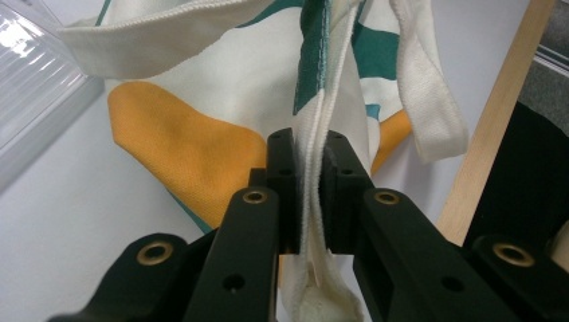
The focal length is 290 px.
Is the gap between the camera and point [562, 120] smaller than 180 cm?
yes
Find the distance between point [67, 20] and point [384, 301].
31.1 cm
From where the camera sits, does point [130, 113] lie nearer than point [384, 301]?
no
